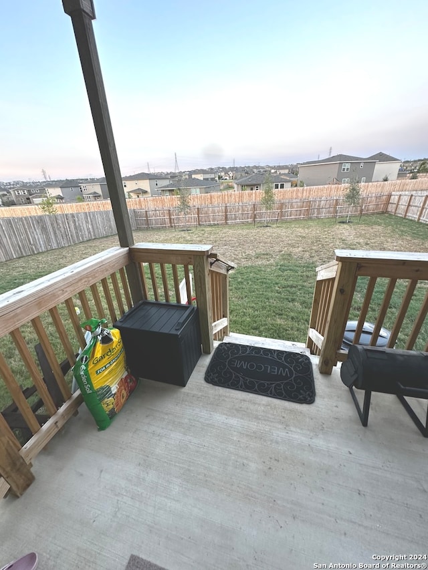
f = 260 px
<question>how long is the welcome mat at (x=263, y=371)
(Unit: centimeters) Roughly is fine. Don't use digits.</question>
<answer>seventy-eight centimetres</answer>
<question>How long is the wooden beam at (x=337, y=315) in actual size in centimeters? Roughly is fine. Don't use digits.</question>
<answer>seventy-eight centimetres</answer>
<question>I need the width of the black deck box at (x=161, y=341). (Unit: centimeters) Roughly is fine. Don't use digits.</question>
<answer>fifty-nine centimetres</answer>
<question>Planning a pinch grasp: is the bag of garden soil at (x=103, y=372) narrower than the 41 centimetres finger gap? True or false?</question>
<answer>true</answer>
